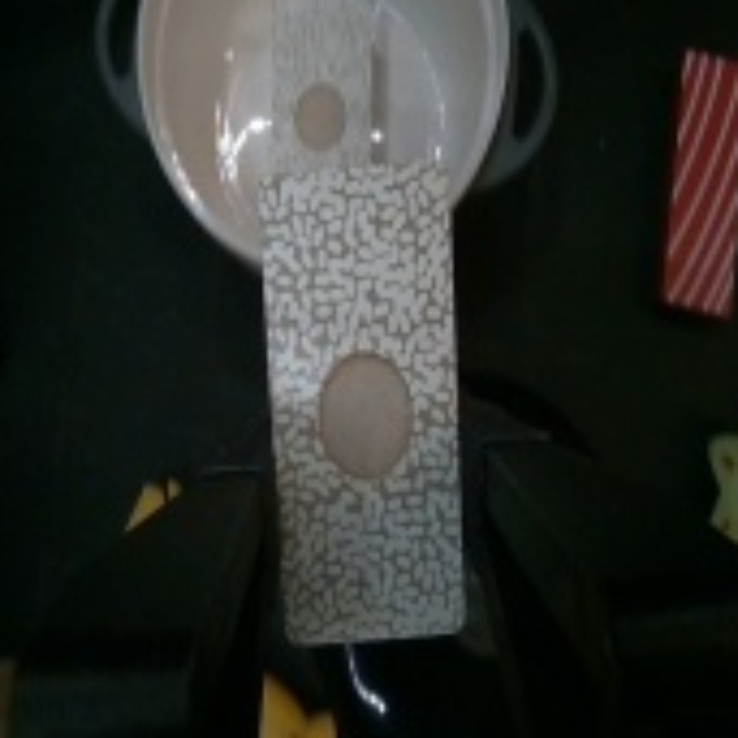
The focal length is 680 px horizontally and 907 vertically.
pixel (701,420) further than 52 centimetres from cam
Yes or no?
no
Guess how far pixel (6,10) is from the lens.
roughly 28.6 centimetres
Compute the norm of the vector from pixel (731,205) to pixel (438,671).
roughly 17.6 centimetres
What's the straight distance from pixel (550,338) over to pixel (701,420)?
roughly 6.4 centimetres
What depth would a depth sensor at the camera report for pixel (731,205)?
roughly 26.6 centimetres
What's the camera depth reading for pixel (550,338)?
roughly 27.5 centimetres
